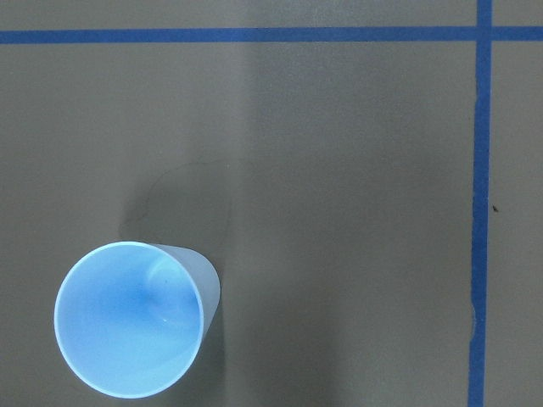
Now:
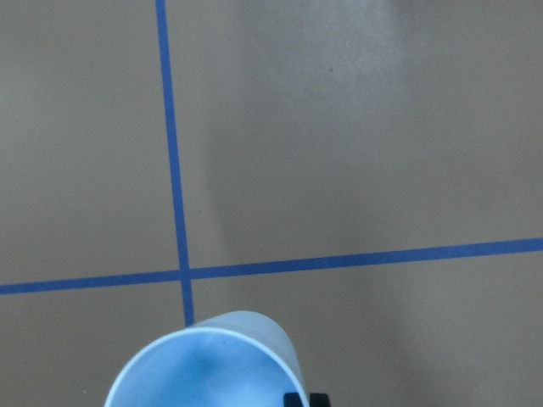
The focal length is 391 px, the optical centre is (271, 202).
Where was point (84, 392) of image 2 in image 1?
out of view
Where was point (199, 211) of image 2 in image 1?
out of view
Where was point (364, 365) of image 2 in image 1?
[125, 157]
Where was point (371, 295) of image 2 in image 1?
[145, 77]
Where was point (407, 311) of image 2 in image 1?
[182, 98]
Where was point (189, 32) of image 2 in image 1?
out of view
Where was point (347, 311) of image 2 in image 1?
[117, 94]
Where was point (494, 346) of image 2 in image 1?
[268, 144]
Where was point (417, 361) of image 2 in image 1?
[184, 156]
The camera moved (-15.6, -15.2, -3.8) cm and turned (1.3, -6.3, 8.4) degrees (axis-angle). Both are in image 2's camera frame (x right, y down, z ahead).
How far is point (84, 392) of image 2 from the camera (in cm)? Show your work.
In image 1: out of view, so can't triangulate
Depth by eye: about 38.7 cm
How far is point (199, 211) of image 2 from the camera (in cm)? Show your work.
In image 1: out of view, so can't triangulate
Depth by eye: about 36.6 cm
